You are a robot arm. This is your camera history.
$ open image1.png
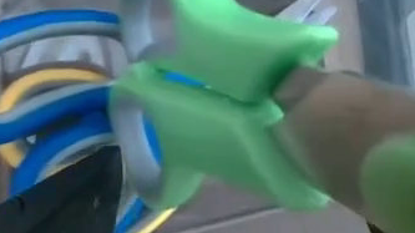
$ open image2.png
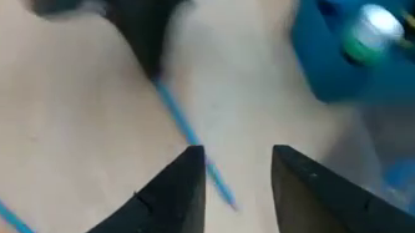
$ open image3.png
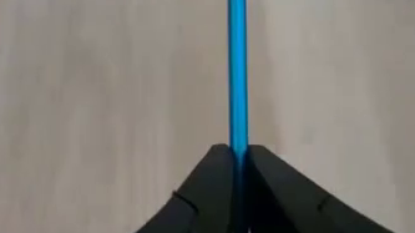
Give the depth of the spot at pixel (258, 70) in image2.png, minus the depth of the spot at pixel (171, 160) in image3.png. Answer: 239 mm
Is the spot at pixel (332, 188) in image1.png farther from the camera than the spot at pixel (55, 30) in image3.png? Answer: no
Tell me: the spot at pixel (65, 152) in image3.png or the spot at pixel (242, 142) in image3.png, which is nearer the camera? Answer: the spot at pixel (242, 142) in image3.png
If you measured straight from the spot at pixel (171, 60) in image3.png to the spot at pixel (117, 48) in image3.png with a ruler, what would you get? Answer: 26 mm
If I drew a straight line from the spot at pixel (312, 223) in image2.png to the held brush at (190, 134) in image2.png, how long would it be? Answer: 274 mm
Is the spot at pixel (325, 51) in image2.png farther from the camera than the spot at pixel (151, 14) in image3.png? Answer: yes
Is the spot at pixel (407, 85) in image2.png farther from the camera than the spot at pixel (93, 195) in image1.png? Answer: yes
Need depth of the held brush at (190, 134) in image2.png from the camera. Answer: 350 mm
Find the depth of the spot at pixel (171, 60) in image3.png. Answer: 186 mm
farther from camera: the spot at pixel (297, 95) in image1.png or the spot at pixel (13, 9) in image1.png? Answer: the spot at pixel (13, 9) in image1.png
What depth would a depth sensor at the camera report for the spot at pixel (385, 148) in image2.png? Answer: 386 mm
